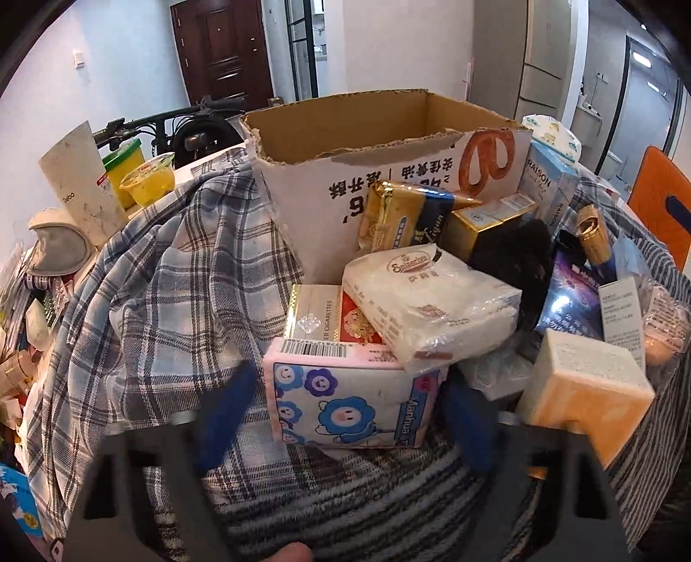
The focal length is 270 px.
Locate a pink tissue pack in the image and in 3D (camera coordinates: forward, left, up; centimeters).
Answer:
(350, 398), at (9.7, -0.2, -4.1)

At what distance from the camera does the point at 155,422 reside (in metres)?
0.113

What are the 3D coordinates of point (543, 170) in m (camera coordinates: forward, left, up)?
(0.152, -0.160, 0.098)

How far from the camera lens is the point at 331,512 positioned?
6.8cm

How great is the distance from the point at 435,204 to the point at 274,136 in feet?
0.517

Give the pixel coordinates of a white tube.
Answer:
(82, 186)

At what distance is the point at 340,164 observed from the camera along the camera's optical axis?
4.70 inches

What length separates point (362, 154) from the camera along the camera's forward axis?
12.0cm

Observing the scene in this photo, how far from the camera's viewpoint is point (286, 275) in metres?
0.193

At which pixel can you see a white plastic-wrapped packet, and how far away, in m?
[428,303], 0.102 m

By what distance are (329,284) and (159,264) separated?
5.46 inches

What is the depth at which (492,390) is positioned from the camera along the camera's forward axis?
11.0 centimetres

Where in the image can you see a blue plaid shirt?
(173,281)

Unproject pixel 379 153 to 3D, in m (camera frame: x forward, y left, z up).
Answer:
(0.123, -0.018, 0.071)

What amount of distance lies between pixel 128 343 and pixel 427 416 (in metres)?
0.174

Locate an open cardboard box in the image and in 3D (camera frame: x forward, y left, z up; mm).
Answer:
(302, 186), at (119, 20, 50)

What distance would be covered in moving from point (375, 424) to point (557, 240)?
183 millimetres

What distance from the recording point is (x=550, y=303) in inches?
4.52

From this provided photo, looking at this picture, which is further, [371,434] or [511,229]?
[511,229]

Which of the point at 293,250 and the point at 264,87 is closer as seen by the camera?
the point at 293,250

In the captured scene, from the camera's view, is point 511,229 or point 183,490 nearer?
point 183,490

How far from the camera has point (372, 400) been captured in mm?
97
